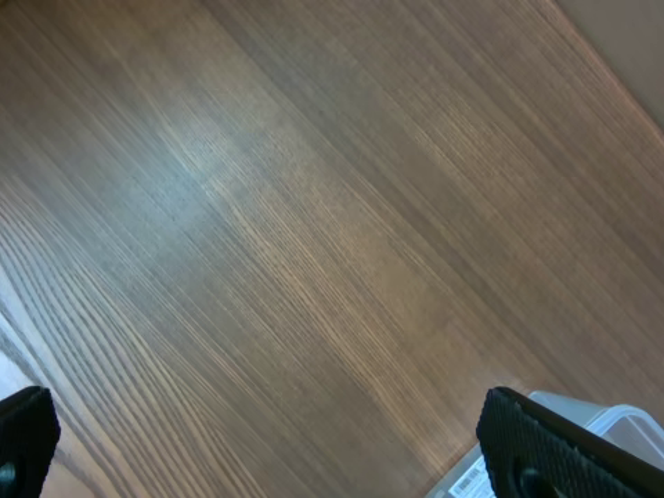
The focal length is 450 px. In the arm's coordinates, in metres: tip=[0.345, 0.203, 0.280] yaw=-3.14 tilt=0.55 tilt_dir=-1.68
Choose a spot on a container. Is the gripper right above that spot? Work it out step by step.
Container: pixel (623, 423)
Where the gripper would land: (247, 320)
Offset right in the picture ≈ 0.276 m
Offset up in the picture ≈ -0.068 m
Picture right, in the arm's axes = (cos(yaw), sin(yaw)) = (cos(-3.14), sin(-3.14)) = (-1.000, -0.002)
Picture up, in the arm's axes = (-sin(yaw), cos(yaw)) = (0.002, -1.000)
Move = offset right · picture right + offset up · picture up = 0.276 · (-1.000, -0.002) + (-0.068) · (0.002, -1.000) = (-0.276, 0.067) m
Goal = tip + move = (0.345, 0.203) + (-0.276, 0.067) = (0.069, 0.270) m
Distance to move = √((-0.276)² + 0.067²) = 0.284 m
Lined up (within 0.02 m)? 0.284 ≥ 0.02, so no
